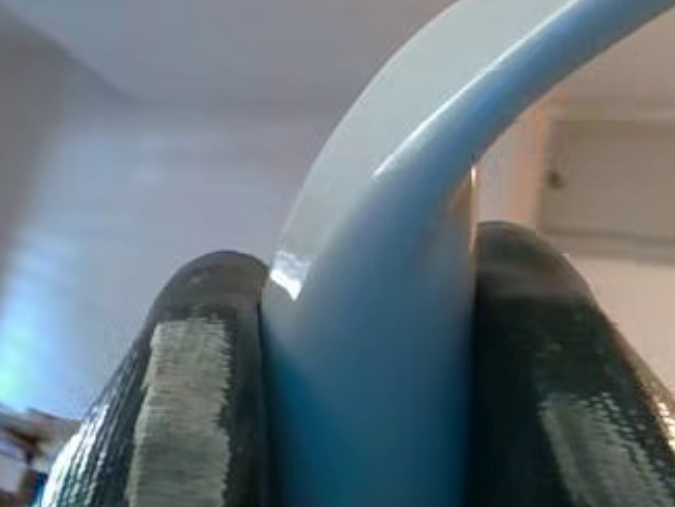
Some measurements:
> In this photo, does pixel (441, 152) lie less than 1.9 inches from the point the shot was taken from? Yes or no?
no
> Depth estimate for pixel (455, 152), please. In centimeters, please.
approx. 7.0 centimeters
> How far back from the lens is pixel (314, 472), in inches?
approx. 3.0 inches
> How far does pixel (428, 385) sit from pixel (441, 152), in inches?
approx. 0.8 inches
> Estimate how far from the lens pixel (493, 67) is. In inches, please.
approx. 2.7 inches
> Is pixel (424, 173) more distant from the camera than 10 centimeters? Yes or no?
no
